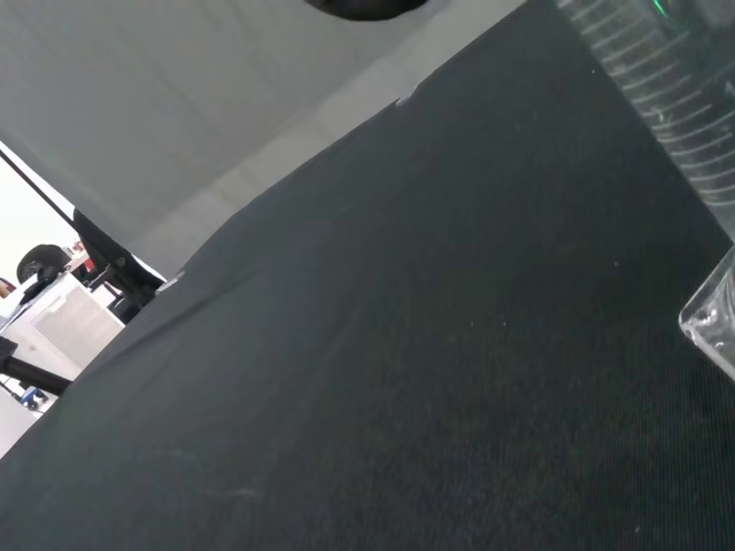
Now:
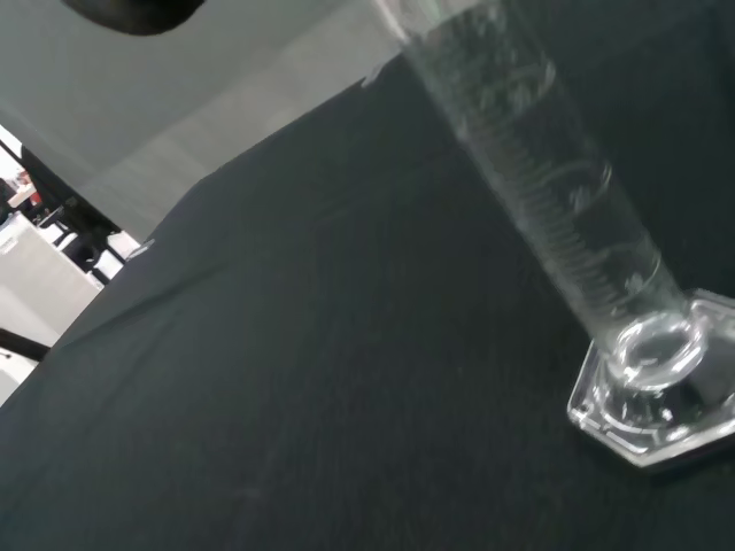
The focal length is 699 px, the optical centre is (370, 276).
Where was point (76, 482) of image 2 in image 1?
[69, 503]
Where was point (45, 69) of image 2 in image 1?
[94, 128]
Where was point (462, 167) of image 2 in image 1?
[500, 140]
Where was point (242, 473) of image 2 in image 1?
[240, 472]
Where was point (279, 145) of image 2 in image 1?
[312, 169]
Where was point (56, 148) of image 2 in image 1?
[104, 205]
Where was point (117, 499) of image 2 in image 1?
[105, 516]
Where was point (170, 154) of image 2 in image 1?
[214, 208]
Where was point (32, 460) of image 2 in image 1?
[33, 487]
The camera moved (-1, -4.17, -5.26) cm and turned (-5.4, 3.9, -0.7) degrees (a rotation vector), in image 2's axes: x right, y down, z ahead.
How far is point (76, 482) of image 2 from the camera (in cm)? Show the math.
Same point in image 1: (69, 503)
Lens distortion: small
Corrected for the turn = (69, 503) rotated by (5.4, -3.9, 0.7) degrees = (17, 434)
Disparity in x = 17 - 76 = -59 px
Pixels from centre = 17 - 370 = -353 px
Depth = (focal length * move right - pixels from centre * move ahead) / disparity = (699 * (-1) - (-353) * (-5.26)) / (-59) = (-699 - 1856.78) / (-59) = -2555.78 / (-59) = 43.3 cm
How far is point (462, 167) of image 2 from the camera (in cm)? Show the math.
Same point in image 1: (500, 140)
Lens distortion: small
Corrected for the turn = (500, 140) rotated by (5.4, -3.9, 0.7) degrees = (456, 73)
Disparity in y = 73 - 167 = -94 px
Pixels from centre = 73 - 276 = -203 px
Depth = (focal length * move down - pixels from centre * move ahead) / disparity = (699 * (-4.17) - (-203) * (-5.26)) / (-94) = (-2914.83 - 1067.78) / (-94) = -3982.61 / (-94) = 42.4 cm
